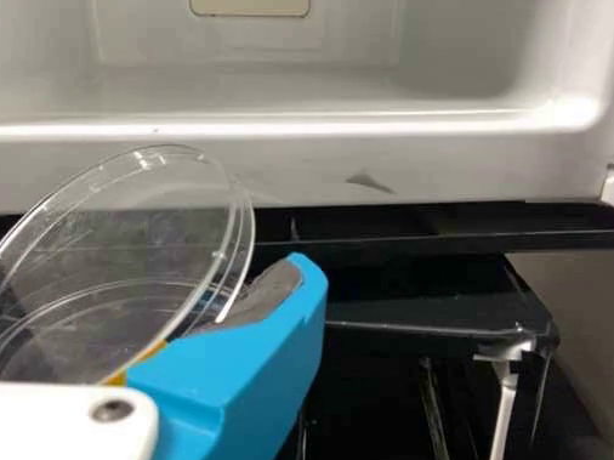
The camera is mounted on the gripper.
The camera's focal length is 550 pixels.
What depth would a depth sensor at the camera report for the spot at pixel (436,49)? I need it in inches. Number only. 16.3
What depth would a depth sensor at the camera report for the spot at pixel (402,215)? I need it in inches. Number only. 10.1
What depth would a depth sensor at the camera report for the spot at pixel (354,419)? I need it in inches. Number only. 15.4
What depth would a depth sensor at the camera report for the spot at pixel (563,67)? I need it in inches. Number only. 10.3
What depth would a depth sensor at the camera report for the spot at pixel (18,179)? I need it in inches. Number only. 8.4
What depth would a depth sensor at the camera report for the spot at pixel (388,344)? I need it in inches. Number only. 9.0
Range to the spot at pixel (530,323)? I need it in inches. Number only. 9.0
